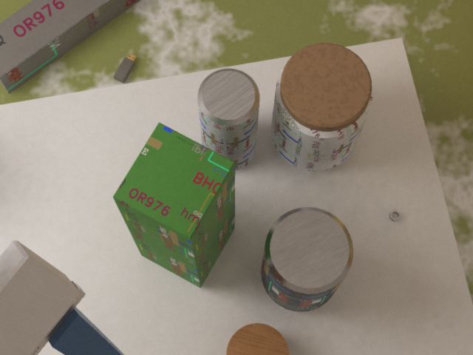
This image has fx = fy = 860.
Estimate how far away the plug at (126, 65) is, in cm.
91.7
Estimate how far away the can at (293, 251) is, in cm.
71.2
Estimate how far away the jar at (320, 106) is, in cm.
75.9
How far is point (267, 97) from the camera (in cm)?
87.1
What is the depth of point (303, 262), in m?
0.710
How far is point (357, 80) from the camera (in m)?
0.745
